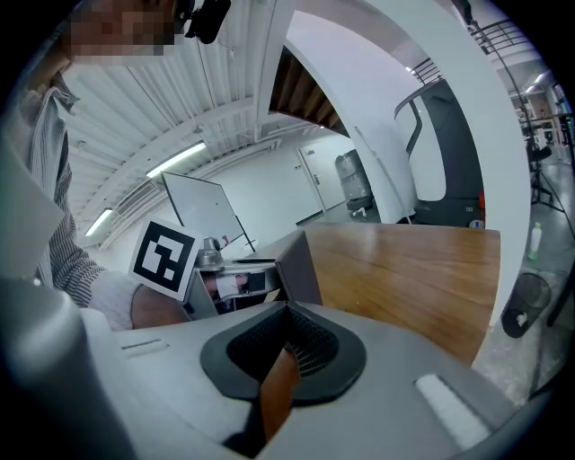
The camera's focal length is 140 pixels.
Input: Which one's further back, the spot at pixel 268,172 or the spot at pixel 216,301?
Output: spot at pixel 268,172
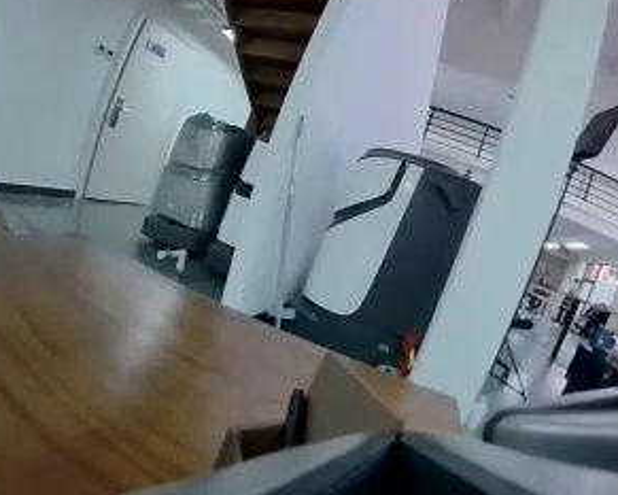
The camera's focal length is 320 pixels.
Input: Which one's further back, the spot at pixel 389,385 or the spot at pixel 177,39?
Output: spot at pixel 177,39
